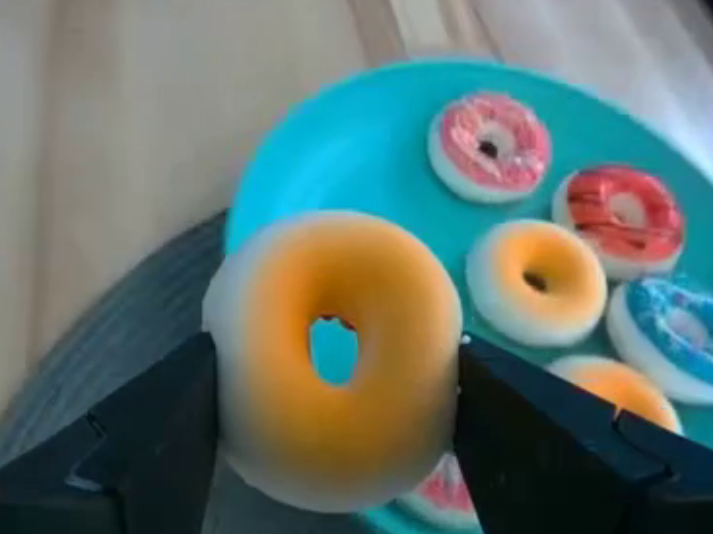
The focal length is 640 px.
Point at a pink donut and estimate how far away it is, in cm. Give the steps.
Position in the image: (488, 134)
Edge pixels: (428, 148), (550, 148)
Span in the image = 550 − 428 = 122 px
Actual span ≈ 4.9 cm
Depth = focal length × actual span / span in the image = 640 × 4.9 / 122 = 25.7 cm
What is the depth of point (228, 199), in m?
0.25
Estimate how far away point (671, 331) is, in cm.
20.5
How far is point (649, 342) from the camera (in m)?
0.20
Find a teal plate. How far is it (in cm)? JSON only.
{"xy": [340, 154], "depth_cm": 25.3}
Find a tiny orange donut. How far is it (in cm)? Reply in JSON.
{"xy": [333, 447], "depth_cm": 9.6}
